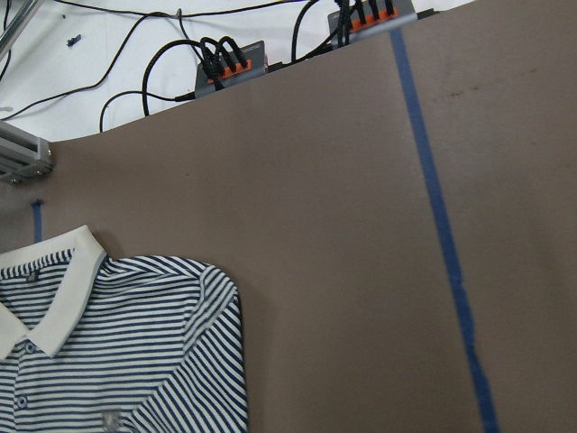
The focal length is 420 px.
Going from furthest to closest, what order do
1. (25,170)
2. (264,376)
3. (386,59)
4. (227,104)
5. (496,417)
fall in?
(25,170) → (227,104) → (386,59) → (264,376) → (496,417)

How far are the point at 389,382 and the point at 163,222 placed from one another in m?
0.246

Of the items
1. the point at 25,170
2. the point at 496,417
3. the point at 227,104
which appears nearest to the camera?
the point at 496,417

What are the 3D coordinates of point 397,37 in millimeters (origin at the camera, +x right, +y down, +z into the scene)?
(94, -156, 366)

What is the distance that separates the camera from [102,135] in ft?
1.468

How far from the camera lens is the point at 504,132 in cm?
32.0

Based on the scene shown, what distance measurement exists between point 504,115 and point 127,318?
367mm

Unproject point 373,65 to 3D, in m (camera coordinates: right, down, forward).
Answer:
(0.074, -0.132, 0.367)

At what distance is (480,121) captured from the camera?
1.076 ft

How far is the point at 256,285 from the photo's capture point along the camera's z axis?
0.358 metres

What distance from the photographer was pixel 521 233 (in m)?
0.301

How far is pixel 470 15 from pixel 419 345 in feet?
0.892

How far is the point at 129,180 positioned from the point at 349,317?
259 mm

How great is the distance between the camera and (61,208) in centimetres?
44.6

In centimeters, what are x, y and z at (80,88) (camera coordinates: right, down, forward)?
(-31.3, -19.0, 62.5)

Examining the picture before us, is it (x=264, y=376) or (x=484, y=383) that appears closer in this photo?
(x=484, y=383)

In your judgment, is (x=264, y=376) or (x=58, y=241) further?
(x=58, y=241)

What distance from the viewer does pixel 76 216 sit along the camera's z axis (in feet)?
1.435

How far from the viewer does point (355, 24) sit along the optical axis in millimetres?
445

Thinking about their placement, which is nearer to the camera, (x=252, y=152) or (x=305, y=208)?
(x=305, y=208)

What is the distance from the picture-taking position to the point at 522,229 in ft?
0.990

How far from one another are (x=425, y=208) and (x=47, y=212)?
0.389 metres

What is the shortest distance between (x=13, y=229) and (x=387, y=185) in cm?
40.6
